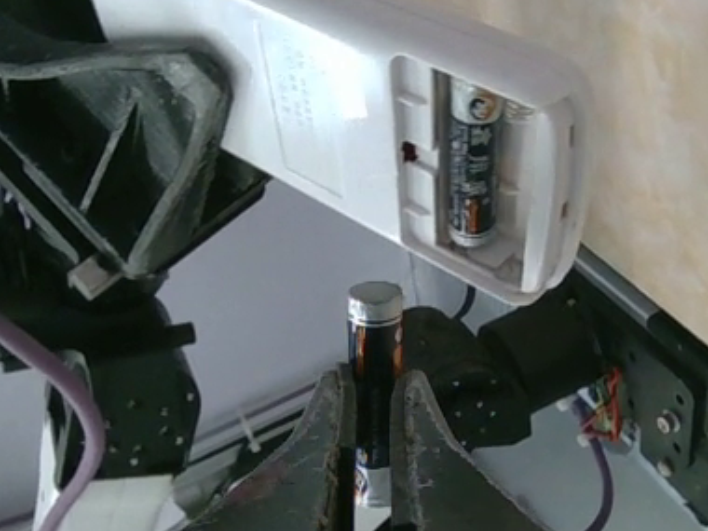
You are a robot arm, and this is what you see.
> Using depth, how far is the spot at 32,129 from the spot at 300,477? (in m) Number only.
0.182
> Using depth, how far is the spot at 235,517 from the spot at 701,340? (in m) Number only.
0.384
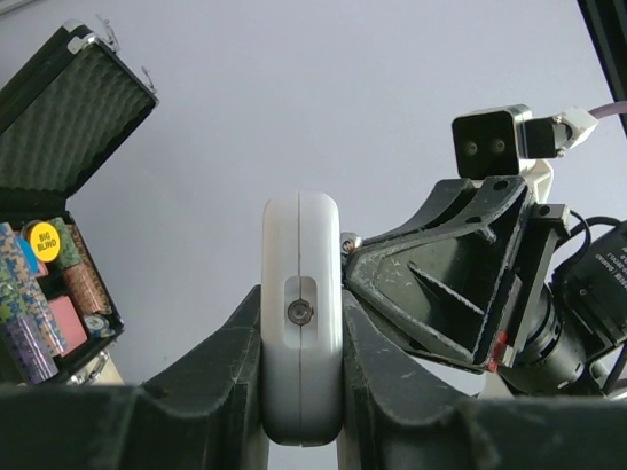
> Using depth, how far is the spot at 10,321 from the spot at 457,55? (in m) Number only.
0.743
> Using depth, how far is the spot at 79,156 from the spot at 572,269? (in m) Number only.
0.611
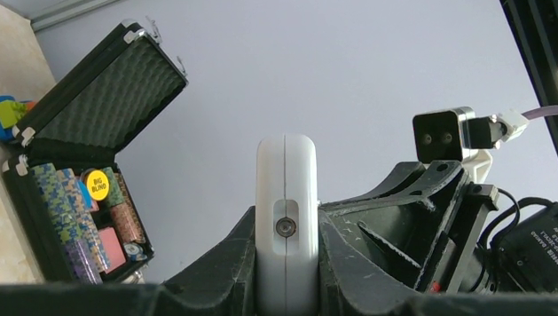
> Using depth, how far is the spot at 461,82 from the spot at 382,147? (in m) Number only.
0.231
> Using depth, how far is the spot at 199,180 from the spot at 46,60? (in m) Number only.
0.392
